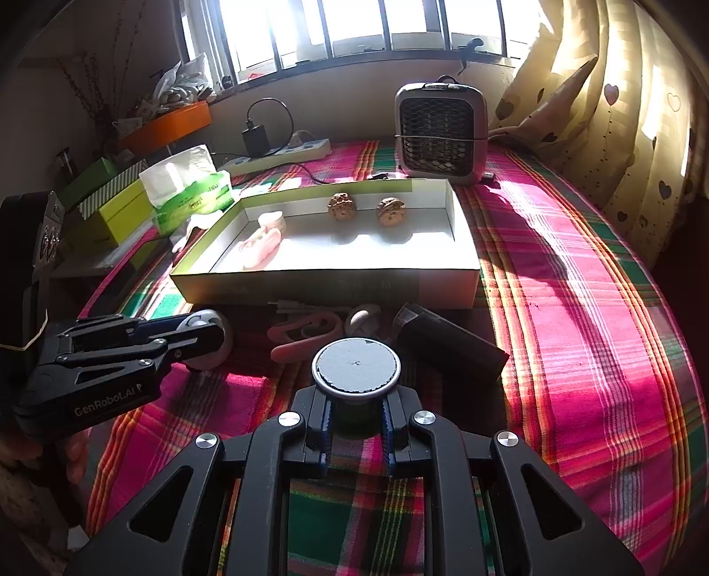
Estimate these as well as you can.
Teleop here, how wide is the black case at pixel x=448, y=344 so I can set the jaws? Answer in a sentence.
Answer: The true width of the black case at pixel x=448, y=344 is 0.025 m.
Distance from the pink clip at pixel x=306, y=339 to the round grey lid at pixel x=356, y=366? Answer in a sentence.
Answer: Going straight from the round grey lid at pixel x=356, y=366 to the pink clip at pixel x=306, y=339 covers 0.064 m.
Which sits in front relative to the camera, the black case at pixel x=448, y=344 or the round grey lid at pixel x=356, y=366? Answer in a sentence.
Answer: Of the round grey lid at pixel x=356, y=366 and the black case at pixel x=448, y=344, the one nearer the lens is the round grey lid.
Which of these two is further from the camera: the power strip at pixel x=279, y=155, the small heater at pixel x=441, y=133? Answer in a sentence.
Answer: Out of the power strip at pixel x=279, y=155 and the small heater at pixel x=441, y=133, the one further from the camera is the power strip.
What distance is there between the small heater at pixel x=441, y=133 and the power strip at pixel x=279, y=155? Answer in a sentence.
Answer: A string stretched from the small heater at pixel x=441, y=133 to the power strip at pixel x=279, y=155 would measure 0.338 m.
